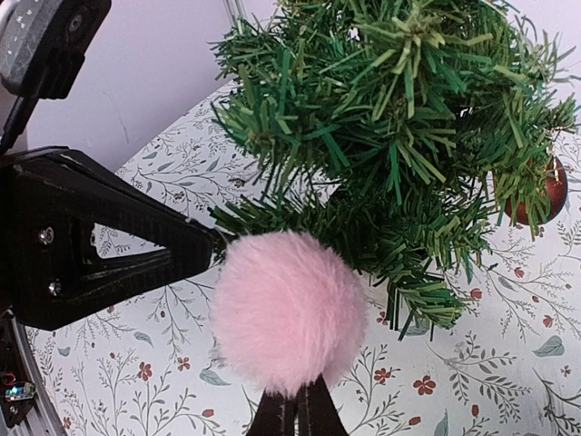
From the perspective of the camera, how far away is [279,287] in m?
0.079

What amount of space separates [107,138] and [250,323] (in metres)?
0.593

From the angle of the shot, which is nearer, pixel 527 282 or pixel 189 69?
pixel 527 282

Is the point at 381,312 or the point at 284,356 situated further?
the point at 381,312

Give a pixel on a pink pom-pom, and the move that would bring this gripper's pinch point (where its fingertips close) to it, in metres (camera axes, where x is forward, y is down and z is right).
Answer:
(289, 308), offset (-0.017, -0.029, -0.002)

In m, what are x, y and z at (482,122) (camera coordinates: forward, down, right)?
(0.100, -0.036, 0.073)

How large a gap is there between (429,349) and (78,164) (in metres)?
0.265

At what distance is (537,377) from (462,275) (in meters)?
0.119

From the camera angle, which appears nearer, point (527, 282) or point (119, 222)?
point (119, 222)

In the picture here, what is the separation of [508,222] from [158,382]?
38.7 cm

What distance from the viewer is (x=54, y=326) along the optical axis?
9.2 cm

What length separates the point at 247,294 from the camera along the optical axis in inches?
3.15

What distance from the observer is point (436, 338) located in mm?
224

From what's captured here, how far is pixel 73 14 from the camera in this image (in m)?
0.076

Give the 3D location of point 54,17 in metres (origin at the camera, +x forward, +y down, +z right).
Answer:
(0.068, -0.067, -0.081)

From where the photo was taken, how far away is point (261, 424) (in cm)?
6.0

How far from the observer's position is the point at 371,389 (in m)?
0.212

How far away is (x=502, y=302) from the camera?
0.225m
